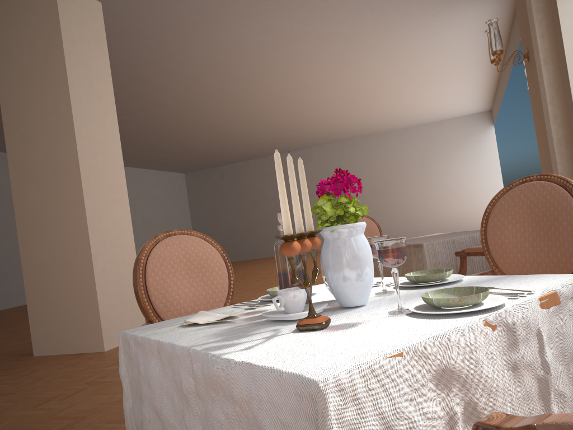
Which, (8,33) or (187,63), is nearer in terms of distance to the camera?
(8,33)

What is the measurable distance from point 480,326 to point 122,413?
2480 millimetres

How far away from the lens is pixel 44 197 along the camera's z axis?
16.0ft

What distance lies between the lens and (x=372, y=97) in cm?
1283

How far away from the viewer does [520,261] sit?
1.67 meters

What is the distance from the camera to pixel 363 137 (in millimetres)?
18475

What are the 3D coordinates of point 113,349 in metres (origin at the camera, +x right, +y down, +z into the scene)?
(-1.64, 1.22, 4.71)

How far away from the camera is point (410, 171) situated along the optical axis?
17.9 metres

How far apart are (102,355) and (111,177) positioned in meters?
1.78

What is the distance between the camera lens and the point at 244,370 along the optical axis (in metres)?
0.72

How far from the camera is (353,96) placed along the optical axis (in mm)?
12436

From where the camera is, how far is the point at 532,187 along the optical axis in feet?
5.47

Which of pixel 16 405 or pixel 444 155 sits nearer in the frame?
pixel 16 405

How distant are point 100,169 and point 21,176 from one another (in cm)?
79

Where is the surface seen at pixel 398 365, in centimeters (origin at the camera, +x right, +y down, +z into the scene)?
(15, 19, 66)

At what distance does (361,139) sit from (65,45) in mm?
14645

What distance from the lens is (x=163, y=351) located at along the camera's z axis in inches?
38.7

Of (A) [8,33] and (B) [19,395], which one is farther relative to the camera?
(A) [8,33]

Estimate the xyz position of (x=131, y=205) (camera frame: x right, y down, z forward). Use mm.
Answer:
(-5481, -559, 17513)

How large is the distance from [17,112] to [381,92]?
9.29 metres

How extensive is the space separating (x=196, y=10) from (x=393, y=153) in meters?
12.5

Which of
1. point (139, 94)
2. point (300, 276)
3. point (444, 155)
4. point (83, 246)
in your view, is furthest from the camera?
point (444, 155)

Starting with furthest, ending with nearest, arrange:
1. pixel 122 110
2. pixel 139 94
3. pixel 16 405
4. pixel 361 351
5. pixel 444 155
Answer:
pixel 444 155 > pixel 122 110 > pixel 139 94 > pixel 16 405 > pixel 361 351
